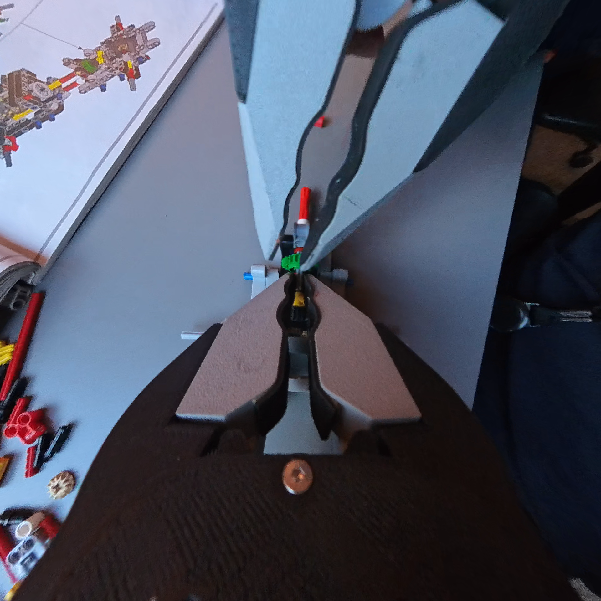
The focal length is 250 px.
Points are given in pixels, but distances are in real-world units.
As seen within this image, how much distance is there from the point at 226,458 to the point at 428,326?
0.16 meters

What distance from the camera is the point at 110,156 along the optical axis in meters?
0.18

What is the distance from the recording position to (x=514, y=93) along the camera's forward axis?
21.3 centimetres

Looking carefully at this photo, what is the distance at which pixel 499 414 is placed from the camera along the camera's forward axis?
223 mm

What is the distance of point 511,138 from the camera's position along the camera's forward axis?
204mm

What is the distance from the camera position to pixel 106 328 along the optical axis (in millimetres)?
160

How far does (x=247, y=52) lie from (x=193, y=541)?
0.12 m

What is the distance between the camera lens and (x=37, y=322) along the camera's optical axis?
0.16 meters

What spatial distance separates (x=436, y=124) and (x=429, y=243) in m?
0.11

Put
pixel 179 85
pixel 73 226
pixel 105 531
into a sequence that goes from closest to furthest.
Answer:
1. pixel 105 531
2. pixel 73 226
3. pixel 179 85

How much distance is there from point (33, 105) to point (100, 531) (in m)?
0.27

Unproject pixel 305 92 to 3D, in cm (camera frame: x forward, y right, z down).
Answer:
(7.8, 0.2, -6.4)

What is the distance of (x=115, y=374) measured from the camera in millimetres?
156

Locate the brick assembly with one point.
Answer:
[297, 304]

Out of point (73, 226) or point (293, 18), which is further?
point (73, 226)

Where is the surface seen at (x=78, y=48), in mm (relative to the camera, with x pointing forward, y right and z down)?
(191, -168, -191)

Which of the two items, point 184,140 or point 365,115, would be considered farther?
point 184,140

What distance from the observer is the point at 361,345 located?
0.09 m
